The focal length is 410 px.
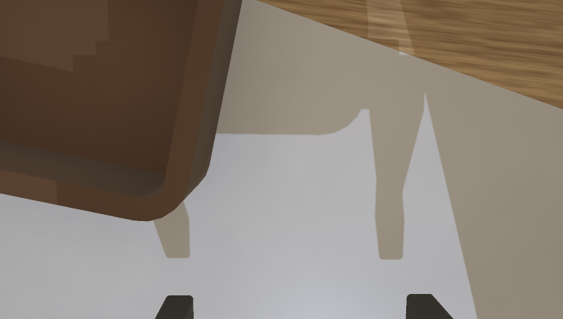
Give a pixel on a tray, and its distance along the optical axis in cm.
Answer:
[104,95], 16.5 cm

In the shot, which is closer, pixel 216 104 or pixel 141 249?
pixel 216 104

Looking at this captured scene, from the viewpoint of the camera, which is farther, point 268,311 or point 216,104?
point 268,311

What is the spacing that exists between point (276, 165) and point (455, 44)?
90 mm

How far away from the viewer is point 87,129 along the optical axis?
0.17m

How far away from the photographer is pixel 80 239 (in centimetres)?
17.5

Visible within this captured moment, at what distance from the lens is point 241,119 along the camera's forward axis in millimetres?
171

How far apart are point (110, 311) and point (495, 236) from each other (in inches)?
6.79

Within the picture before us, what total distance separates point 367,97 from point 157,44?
0.291 feet

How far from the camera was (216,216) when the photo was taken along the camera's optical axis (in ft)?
0.58

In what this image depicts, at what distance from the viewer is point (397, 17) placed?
6.61 inches

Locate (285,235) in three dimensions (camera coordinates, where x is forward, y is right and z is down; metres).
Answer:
(0.178, 0.002, 0.033)

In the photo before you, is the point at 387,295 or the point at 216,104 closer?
the point at 216,104

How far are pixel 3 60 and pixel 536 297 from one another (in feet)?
0.82

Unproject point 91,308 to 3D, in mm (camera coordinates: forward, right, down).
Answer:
(179, -83, 65)

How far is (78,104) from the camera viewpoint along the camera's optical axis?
165 mm

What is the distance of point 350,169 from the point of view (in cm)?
17.5

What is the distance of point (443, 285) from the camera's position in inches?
7.18
